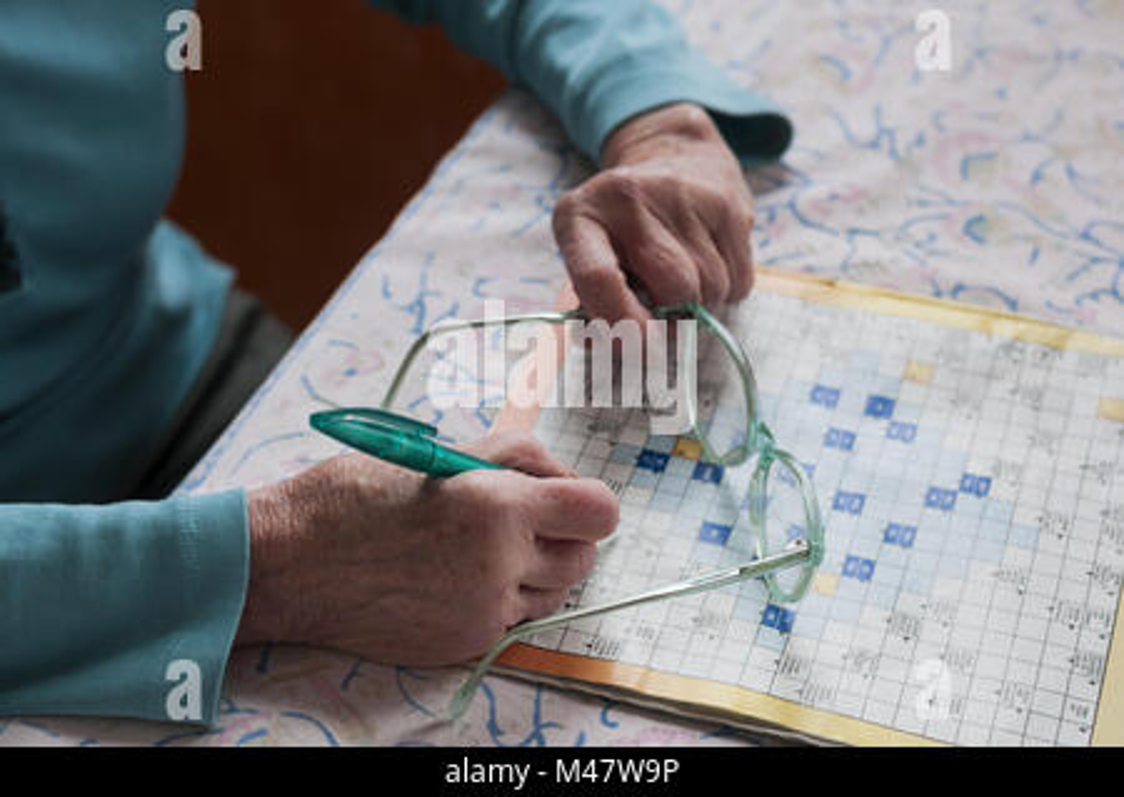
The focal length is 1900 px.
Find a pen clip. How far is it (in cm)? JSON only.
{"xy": [373, 420], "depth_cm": 64.2}
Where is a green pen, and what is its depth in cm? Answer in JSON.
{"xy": [395, 440], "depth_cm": 62.9}
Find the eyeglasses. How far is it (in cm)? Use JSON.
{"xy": [773, 465], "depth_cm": 67.5}
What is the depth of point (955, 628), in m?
0.627
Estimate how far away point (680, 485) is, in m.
0.687
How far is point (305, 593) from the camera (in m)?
0.643
